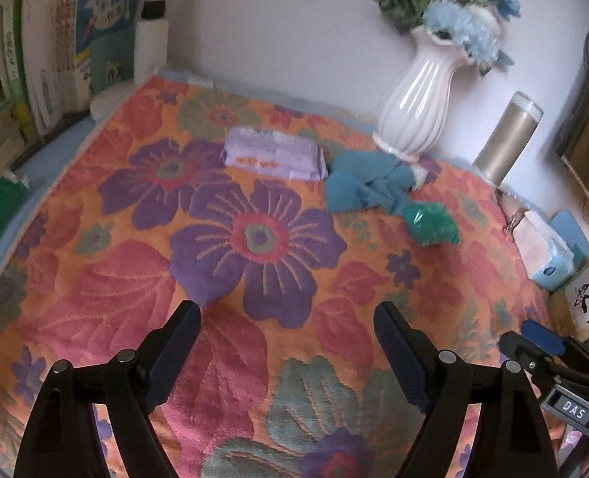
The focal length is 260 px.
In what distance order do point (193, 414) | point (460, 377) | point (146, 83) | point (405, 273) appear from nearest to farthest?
point (460, 377) → point (193, 414) → point (405, 273) → point (146, 83)

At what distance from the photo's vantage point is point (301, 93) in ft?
1.166

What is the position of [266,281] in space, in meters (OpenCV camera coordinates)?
(-0.016, 0.025, 0.147)

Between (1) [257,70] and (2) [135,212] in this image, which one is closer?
(2) [135,212]

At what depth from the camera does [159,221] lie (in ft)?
0.498

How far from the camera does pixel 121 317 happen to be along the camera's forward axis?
107 millimetres

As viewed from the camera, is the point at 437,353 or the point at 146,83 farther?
the point at 146,83

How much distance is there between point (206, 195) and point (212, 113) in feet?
0.434

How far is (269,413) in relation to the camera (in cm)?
10.1

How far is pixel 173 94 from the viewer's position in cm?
23.8

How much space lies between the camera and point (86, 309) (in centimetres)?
10.1

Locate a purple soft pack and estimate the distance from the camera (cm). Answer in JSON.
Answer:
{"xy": [273, 157], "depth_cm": 19.7}

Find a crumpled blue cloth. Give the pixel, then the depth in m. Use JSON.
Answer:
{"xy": [367, 186], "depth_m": 0.207}

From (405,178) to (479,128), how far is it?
0.327 meters

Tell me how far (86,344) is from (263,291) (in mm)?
105

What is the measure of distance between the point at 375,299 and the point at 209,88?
0.300m

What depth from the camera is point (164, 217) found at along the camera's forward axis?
0.506ft

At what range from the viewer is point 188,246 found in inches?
5.78

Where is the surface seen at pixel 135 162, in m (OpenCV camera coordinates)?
(-0.134, -0.065, 0.180)
